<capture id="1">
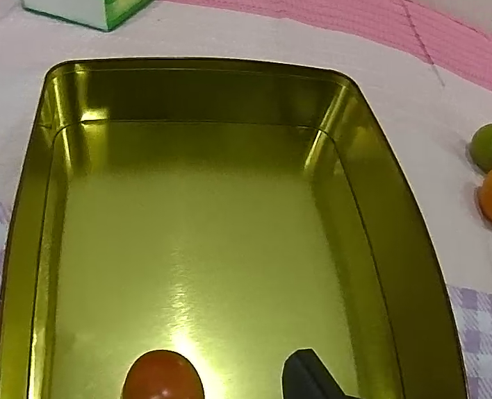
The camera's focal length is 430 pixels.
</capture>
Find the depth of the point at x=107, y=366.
0.166 m.
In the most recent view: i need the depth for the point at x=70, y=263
0.189 m.
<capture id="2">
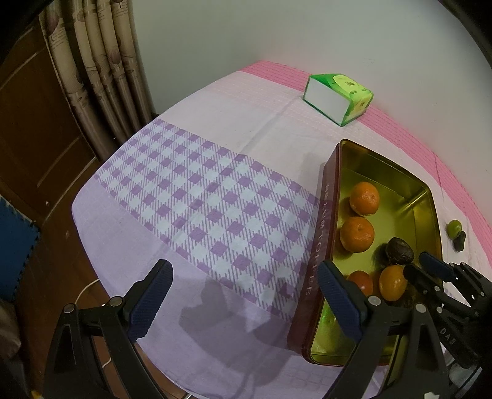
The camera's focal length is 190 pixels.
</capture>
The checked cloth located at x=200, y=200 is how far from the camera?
0.200 m.
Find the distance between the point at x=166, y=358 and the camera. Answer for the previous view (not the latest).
0.151 m.
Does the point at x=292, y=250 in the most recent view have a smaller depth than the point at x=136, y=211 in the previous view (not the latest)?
Yes.
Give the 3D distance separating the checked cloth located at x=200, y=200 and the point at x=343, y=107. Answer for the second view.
0.279 m.
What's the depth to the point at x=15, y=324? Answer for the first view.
0.137 m.
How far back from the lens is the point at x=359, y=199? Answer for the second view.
0.186 m.
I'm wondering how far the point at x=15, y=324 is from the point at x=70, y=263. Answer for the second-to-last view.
0.055 m.
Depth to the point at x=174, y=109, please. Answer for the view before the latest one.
0.249 m.
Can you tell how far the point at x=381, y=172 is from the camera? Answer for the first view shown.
0.219 m.
